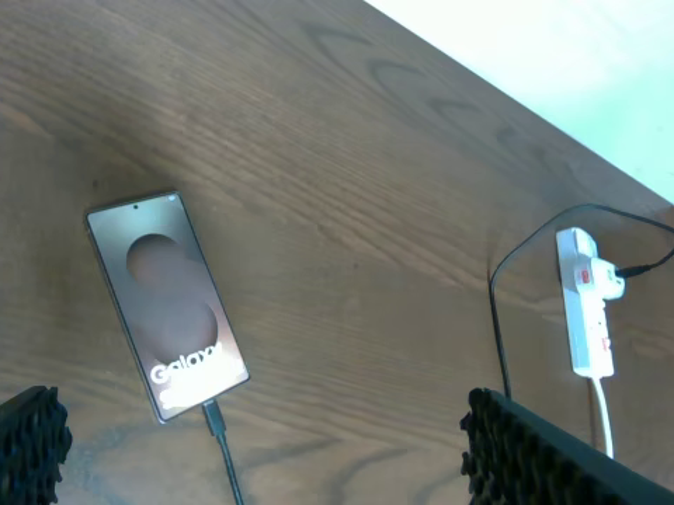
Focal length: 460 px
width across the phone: 7.4 centimeters
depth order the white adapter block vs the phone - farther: the white adapter block
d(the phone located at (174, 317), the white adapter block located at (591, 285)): 54.1 centimeters
